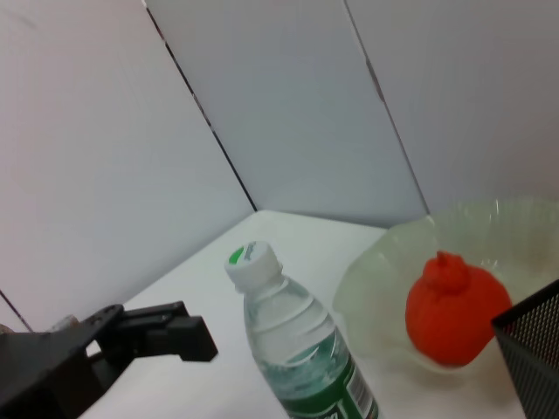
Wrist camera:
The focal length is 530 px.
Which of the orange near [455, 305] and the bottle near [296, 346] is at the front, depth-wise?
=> bottle
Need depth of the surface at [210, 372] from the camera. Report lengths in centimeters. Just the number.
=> 56.5
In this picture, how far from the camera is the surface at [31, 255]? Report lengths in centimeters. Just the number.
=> 78.9
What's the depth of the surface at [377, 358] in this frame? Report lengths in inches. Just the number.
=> 15.6
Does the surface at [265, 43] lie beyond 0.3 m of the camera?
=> yes
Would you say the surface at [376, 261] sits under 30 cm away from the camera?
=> no
